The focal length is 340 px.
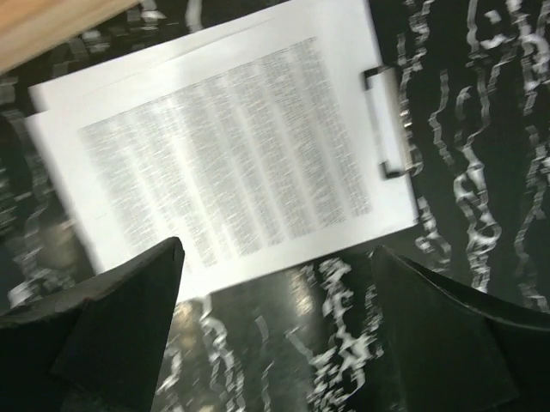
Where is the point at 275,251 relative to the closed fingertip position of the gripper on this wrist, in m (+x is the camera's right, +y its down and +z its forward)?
(-0.001, 0.020, 0.169)

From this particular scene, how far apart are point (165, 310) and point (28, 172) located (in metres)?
0.27

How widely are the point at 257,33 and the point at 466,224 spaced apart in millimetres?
255

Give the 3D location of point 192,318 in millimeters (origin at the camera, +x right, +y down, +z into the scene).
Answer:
(-84, 108, 331)

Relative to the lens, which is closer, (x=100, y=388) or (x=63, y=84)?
(x=100, y=388)

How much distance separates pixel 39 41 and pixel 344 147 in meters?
0.27

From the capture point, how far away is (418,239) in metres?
0.31

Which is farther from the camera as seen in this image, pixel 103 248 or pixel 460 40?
pixel 103 248

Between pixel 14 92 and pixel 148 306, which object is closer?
pixel 148 306

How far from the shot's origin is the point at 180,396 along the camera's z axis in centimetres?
34.8

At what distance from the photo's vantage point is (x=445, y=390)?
0.08 metres

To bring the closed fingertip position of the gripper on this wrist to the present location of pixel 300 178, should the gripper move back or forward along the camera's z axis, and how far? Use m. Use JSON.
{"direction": "forward", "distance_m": 0.158}

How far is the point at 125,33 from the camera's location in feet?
0.95

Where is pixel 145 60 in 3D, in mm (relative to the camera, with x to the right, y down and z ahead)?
(-117, -131, 293)

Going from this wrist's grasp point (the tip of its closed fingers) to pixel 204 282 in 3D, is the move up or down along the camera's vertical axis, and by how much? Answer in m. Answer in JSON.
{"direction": "down", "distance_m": 0.051}

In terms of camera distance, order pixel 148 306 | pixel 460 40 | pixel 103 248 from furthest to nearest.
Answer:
pixel 103 248 → pixel 460 40 → pixel 148 306

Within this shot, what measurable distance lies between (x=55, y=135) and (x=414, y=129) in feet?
1.07

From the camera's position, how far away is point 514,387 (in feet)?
0.20

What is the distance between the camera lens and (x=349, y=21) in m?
0.28

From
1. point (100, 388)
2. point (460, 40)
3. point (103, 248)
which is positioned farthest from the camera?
point (103, 248)

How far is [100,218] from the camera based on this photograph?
12.45 inches

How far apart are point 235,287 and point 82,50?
25.5 centimetres

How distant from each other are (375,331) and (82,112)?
1.133ft

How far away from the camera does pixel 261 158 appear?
30.5cm

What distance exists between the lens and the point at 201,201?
312 millimetres

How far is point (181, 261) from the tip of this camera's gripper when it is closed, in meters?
0.04

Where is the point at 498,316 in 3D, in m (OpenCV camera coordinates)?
(0.047, 0.023, 0.071)
